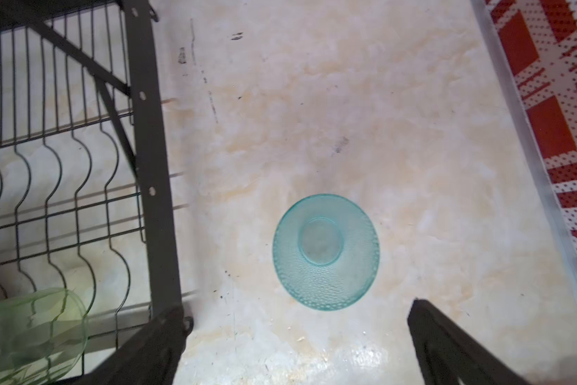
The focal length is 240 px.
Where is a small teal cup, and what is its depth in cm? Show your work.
Location: (326, 251)
Endpoints: (273, 252), (379, 252)
Size in the image = 379 - 273 = 106 px
Physical size ≈ 7.5 cm
Distance from the camera = focal length × physical size / size in the image = 240 × 7.5 / 106 = 17.0 cm
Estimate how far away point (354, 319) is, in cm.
25.0
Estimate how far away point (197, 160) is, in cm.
28.3
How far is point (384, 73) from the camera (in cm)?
28.7
